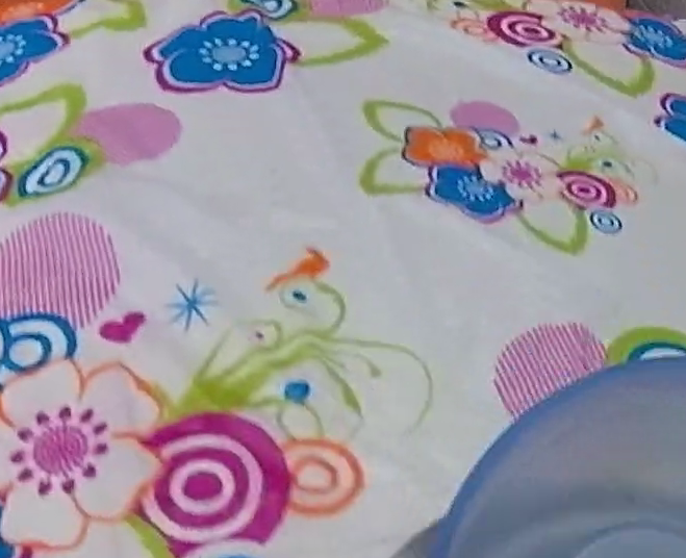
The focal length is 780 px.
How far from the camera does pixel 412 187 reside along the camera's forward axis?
0.352m

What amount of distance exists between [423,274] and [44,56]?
26.5cm

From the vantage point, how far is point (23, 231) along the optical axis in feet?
1.029

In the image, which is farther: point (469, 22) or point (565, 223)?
point (469, 22)

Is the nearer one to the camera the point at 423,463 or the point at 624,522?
the point at 624,522

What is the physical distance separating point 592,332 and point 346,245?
0.107 m

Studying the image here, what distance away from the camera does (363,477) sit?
0.810 ft

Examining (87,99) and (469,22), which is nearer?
(87,99)

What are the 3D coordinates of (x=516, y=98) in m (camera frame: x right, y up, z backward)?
(0.091, 0.102, -0.416)

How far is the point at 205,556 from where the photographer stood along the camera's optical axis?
0.736ft

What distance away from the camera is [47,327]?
28.2 cm

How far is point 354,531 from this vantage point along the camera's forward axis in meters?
0.233

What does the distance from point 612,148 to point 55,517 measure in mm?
321

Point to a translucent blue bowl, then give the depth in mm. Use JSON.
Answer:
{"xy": [678, 511], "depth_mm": 147}

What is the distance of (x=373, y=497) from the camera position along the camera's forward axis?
242mm

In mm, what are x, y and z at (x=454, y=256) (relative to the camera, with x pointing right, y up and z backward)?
(46, 9, -322)

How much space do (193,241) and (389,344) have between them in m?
0.094

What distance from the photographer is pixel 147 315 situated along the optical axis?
0.288m
